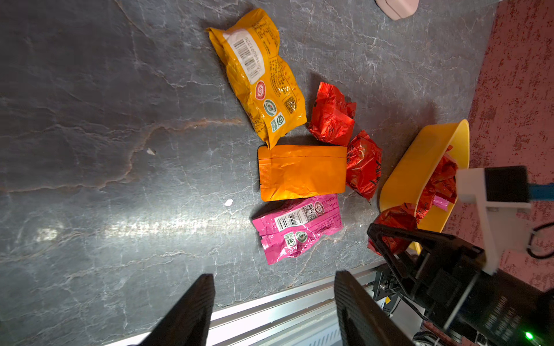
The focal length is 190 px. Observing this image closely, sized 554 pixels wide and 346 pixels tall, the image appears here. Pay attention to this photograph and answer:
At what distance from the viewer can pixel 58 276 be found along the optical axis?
0.441 feet

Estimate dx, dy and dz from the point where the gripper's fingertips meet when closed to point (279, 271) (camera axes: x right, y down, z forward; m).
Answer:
(0.006, 0.071, 0.157)

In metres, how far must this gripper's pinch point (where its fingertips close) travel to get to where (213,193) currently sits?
0.11

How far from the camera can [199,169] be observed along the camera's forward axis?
0.17 meters

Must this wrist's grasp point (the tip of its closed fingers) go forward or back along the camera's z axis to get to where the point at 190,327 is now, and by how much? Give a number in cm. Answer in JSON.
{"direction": "back", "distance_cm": 2.5}

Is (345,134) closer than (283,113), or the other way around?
(283,113)

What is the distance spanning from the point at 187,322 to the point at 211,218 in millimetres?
126

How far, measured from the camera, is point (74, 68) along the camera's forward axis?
12.3cm

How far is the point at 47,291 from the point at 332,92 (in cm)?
27.8

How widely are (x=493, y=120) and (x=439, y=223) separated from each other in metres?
0.43

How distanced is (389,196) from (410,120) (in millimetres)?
153

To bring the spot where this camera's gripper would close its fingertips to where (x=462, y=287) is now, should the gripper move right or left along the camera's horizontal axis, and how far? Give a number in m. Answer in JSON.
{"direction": "right", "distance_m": 0.164}

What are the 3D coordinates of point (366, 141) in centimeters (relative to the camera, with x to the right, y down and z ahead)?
(12.6, -3.9, 26.8)

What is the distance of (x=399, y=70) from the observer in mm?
329

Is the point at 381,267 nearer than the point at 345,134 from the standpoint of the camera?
No

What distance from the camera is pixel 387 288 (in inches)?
16.05

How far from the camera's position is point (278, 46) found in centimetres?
17.3

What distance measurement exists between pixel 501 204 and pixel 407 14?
256 mm

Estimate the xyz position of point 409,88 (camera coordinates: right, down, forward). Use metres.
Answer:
(0.251, -0.143, 0.359)

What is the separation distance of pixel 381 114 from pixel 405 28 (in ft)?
0.45

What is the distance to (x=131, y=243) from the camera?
0.15m

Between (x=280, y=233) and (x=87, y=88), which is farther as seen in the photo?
(x=280, y=233)

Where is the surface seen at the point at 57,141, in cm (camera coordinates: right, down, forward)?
(-13.9, -1.8, 12.4)

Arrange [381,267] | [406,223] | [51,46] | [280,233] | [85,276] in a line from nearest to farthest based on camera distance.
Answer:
[51,46] → [85,276] → [280,233] → [406,223] → [381,267]

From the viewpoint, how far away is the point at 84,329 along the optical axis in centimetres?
14.8

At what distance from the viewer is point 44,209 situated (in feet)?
0.41

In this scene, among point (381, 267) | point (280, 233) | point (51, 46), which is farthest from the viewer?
point (381, 267)
